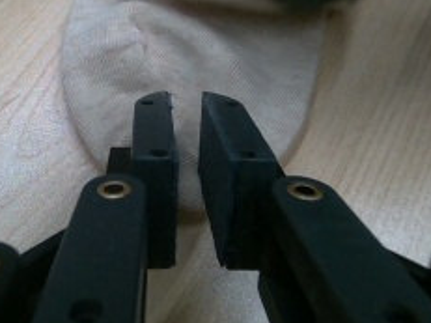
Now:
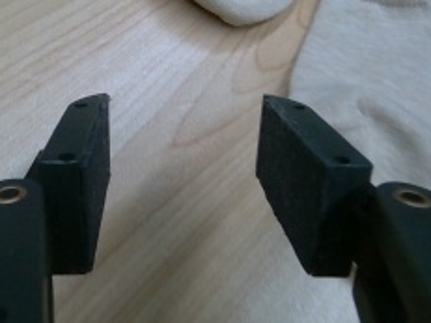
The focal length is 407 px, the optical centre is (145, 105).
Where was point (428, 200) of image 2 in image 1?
on the gripper
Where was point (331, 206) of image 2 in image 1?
on the gripper
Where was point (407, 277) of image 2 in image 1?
on the gripper
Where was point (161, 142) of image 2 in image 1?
out of view
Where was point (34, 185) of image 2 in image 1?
on the gripper
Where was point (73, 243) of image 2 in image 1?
on the gripper
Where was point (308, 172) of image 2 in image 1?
on the gripper
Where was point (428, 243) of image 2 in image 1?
on the gripper
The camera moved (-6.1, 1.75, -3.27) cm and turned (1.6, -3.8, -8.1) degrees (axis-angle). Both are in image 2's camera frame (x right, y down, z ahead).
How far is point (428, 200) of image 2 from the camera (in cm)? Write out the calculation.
Same point in image 1: it moves with the camera, so can't triangulate
Depth ≈ 6.5 cm
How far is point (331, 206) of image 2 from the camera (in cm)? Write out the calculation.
Same point in image 1: it moves with the camera, so can't triangulate
Depth ≈ 7.1 cm
